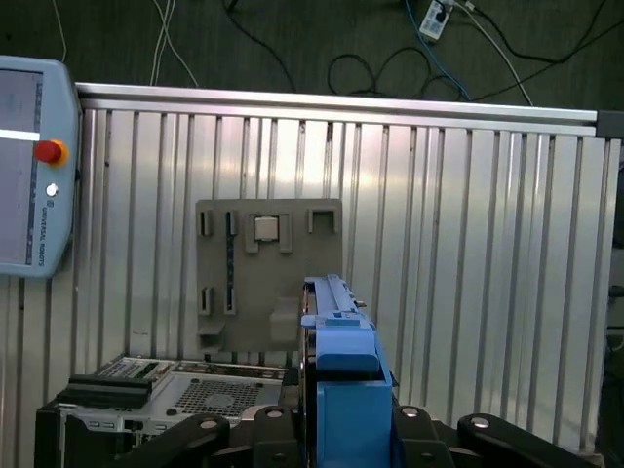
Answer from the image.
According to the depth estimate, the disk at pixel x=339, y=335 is 11.5 centimetres from the camera.
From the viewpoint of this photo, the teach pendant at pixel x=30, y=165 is 52.3 centimetres away.
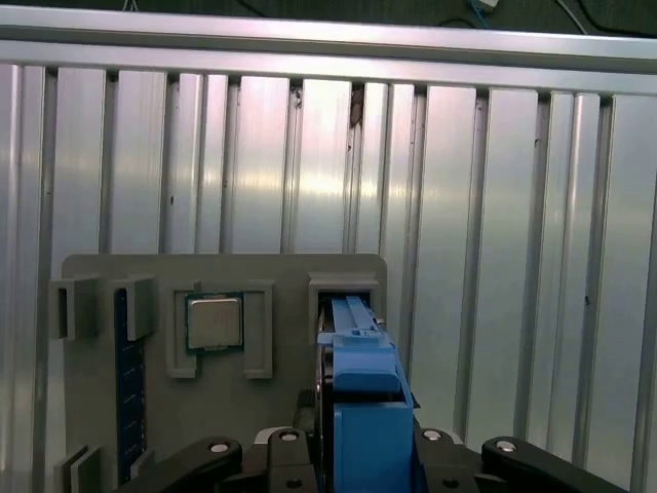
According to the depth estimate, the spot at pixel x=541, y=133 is 26.6 centimetres from the camera.
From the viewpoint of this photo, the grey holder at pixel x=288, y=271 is 25.5 centimetres away.
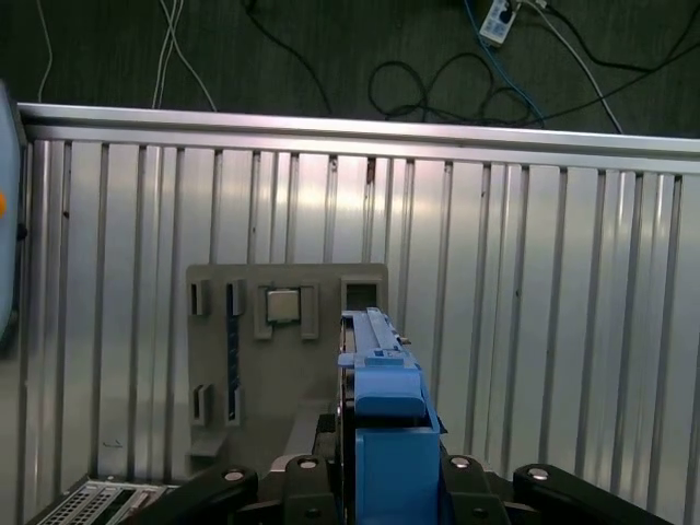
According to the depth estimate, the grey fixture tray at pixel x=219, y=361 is 44.8 centimetres from the camera.
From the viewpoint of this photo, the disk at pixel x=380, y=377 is 11.8 centimetres away.
